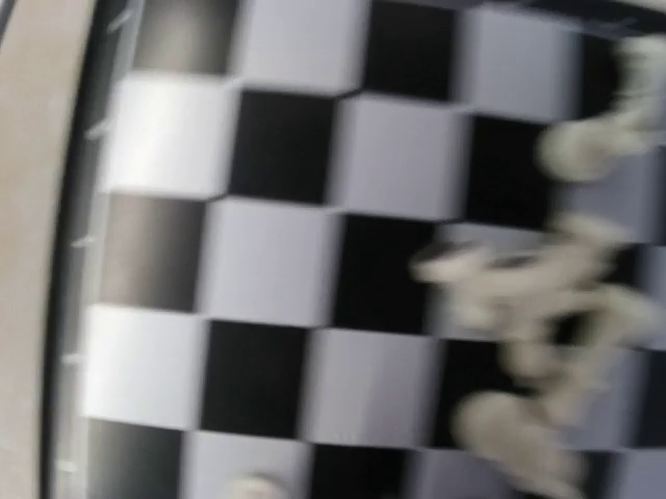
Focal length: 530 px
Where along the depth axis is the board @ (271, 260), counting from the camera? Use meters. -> about 0.142 meters
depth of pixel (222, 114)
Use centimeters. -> about 14.1 centimeters
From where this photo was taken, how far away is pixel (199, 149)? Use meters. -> about 0.141 meters
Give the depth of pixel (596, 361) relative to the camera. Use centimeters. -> about 14.2 centimeters
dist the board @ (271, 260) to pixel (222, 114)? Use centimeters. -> about 4.2 centimeters
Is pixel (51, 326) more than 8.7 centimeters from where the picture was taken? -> yes
